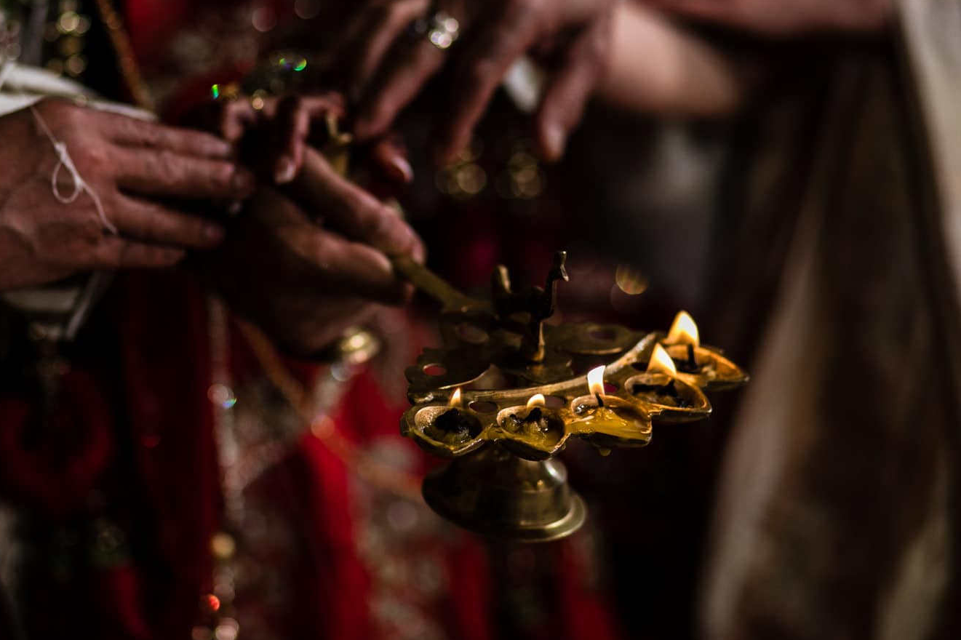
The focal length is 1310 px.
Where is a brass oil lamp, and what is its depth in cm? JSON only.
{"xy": [540, 398], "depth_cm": 55.8}
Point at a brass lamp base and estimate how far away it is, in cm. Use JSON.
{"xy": [505, 496], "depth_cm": 58.0}
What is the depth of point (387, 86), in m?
0.743
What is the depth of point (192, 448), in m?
0.838
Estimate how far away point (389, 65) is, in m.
0.754
